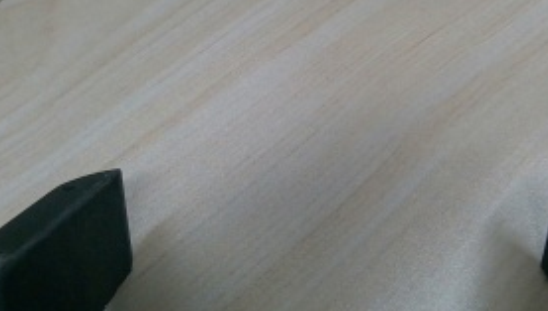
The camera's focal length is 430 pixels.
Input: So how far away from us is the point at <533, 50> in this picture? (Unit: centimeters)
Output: 12.2
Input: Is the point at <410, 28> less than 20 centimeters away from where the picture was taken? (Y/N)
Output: Y
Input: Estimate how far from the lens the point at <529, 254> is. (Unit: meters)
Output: 0.095
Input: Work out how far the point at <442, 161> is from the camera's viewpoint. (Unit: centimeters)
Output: 10.7
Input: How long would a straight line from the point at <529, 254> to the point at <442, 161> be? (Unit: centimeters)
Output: 2.9
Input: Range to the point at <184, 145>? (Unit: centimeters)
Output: 11.3
